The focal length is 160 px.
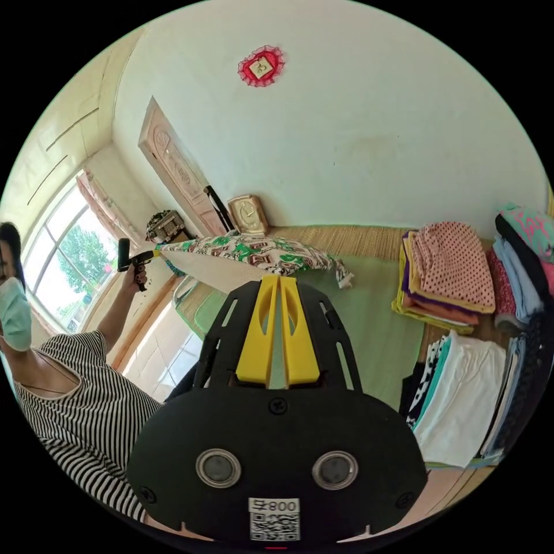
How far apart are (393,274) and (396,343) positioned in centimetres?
30.6

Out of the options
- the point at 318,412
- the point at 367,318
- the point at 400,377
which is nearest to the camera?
the point at 318,412

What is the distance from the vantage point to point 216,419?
0.04m

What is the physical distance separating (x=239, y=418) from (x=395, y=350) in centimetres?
58.1

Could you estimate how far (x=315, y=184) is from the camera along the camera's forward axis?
87.0 centimetres

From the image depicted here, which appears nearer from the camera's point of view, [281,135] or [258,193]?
[281,135]

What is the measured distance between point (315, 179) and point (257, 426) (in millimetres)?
1067

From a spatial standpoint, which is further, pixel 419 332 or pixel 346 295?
pixel 346 295

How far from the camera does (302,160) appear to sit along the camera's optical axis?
0.79 m

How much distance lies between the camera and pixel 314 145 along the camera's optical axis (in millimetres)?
678

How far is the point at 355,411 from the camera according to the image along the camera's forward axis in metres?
0.04

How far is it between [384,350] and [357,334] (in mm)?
111

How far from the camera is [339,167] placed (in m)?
0.72

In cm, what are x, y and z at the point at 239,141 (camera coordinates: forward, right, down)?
(85.6, -27.2, -97.0)

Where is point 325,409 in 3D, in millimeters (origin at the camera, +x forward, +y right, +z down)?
(43, 16, 43)

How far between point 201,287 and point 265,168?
99.8 centimetres

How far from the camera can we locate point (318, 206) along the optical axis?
38.74 inches

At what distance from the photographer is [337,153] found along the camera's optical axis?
65.5 centimetres

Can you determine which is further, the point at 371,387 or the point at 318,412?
the point at 371,387

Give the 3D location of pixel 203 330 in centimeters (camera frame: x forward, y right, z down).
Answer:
(86.8, -43.7, 28.7)

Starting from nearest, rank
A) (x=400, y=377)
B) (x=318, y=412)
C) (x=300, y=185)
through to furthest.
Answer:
1. (x=318, y=412)
2. (x=400, y=377)
3. (x=300, y=185)

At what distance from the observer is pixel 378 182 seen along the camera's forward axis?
0.66 metres

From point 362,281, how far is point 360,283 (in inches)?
0.49
